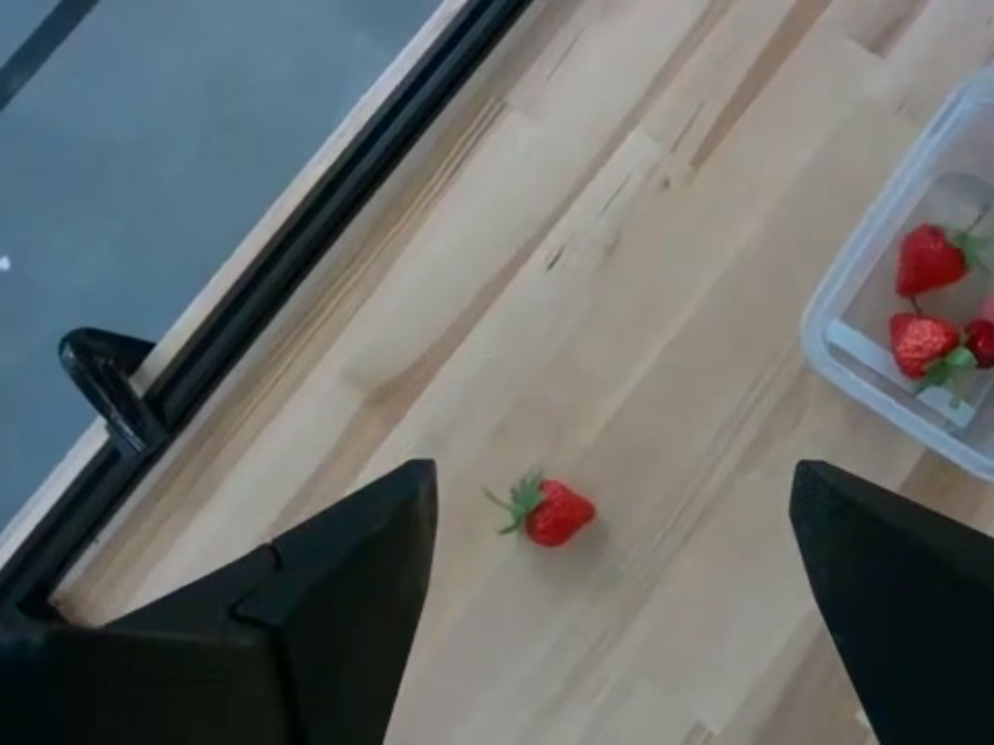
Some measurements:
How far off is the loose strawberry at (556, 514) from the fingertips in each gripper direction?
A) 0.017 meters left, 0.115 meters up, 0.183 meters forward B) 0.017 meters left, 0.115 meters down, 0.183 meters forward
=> B) 0.017 meters left, 0.115 meters down, 0.183 meters forward
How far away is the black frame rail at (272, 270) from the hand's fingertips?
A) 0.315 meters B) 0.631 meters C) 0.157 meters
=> A) 0.315 meters
